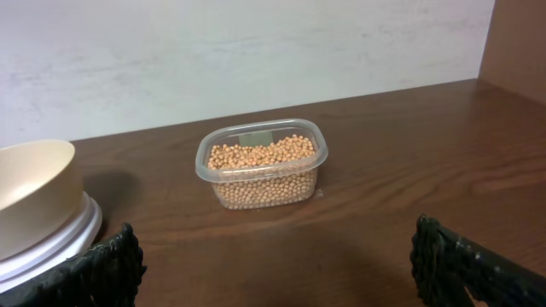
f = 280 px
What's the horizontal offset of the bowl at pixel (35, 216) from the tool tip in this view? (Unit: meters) 0.23 meters left
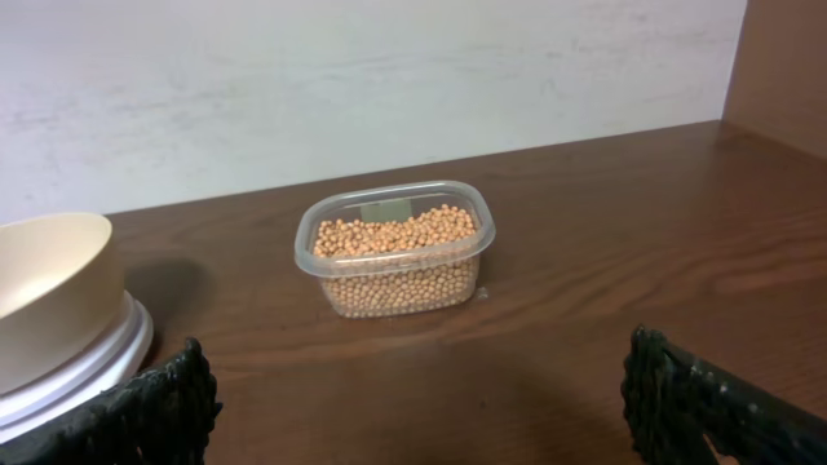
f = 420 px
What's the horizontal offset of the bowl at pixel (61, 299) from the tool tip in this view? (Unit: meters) 0.22 meters left
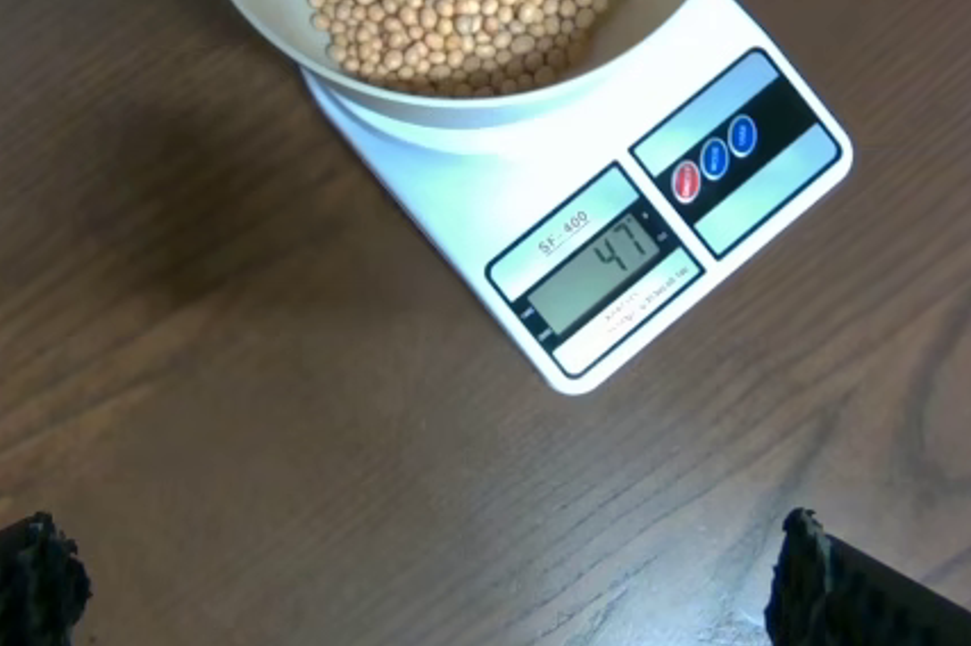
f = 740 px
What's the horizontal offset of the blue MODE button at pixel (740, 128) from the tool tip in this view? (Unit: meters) 0.12 meters right
